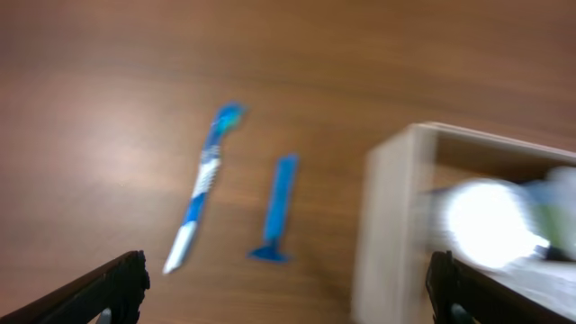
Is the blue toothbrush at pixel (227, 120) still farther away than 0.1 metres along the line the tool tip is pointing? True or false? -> true
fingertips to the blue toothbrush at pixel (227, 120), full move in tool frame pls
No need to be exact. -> 7 centimetres to the left / 3 centimetres down / 26 centimetres forward
